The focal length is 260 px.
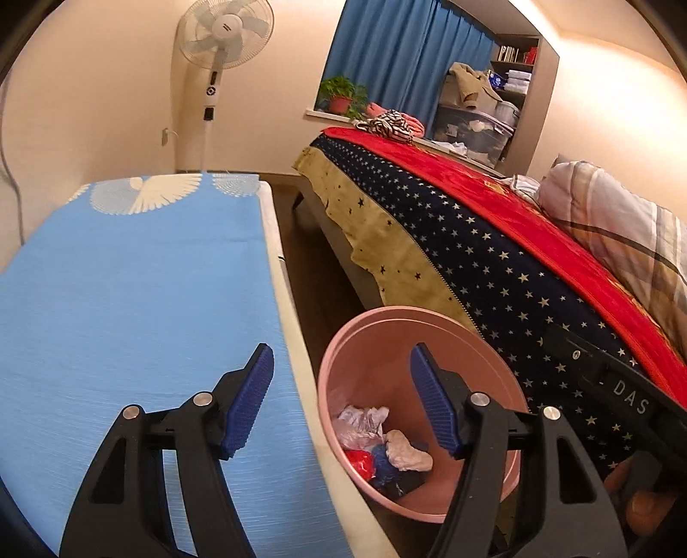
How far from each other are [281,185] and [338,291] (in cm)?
93.9

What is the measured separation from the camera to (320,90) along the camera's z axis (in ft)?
4.603

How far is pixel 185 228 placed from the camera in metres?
0.326

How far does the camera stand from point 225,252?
0.988 ft

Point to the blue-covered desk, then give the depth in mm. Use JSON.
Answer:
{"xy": [129, 301], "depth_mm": 201}

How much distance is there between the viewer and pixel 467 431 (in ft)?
0.204

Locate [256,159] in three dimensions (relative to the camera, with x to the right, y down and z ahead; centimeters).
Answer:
(-51.2, -70.7, 137.5)

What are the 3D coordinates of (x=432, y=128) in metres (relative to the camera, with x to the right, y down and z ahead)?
(0.862, -1.480, 2.165)

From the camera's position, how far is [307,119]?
133.7 centimetres

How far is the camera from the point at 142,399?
0.449 ft

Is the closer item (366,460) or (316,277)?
(366,460)

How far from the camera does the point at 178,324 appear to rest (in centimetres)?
20.1

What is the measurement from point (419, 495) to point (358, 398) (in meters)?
0.186

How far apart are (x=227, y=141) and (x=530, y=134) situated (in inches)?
101.90

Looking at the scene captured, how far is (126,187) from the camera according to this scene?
1.233 feet

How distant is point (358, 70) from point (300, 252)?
175.2 cm

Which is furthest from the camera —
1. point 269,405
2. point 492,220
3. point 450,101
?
point 450,101

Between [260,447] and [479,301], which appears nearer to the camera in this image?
[260,447]
